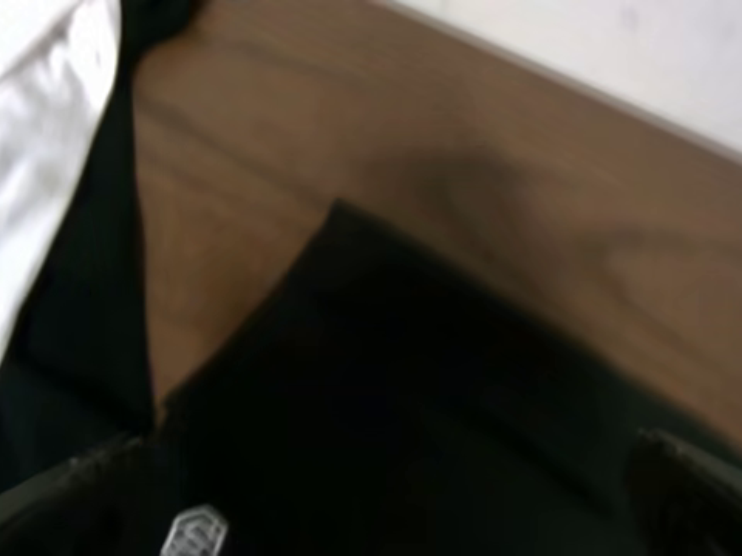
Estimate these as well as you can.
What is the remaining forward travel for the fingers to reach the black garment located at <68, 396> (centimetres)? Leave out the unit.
5.8
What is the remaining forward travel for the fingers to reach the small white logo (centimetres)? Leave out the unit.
3.5
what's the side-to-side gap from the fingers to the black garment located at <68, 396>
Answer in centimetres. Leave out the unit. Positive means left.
10.4
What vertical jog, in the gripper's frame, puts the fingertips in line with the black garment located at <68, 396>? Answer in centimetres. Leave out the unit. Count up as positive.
-3.4
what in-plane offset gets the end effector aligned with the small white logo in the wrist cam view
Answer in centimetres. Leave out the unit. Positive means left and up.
(6.0, -6.9)
